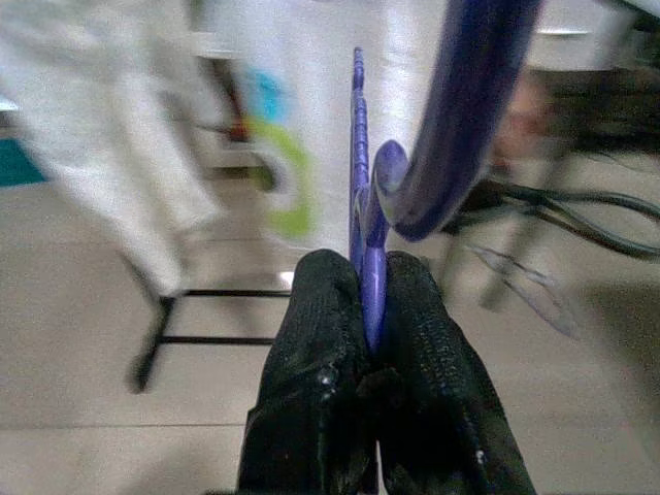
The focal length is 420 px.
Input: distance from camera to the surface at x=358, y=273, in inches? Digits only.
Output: 3.4
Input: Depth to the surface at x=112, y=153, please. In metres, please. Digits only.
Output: 0.544
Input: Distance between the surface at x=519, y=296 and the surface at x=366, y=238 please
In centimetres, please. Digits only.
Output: 111.1
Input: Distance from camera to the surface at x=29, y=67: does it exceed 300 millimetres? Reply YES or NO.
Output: YES
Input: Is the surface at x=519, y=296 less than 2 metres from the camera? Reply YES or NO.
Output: YES
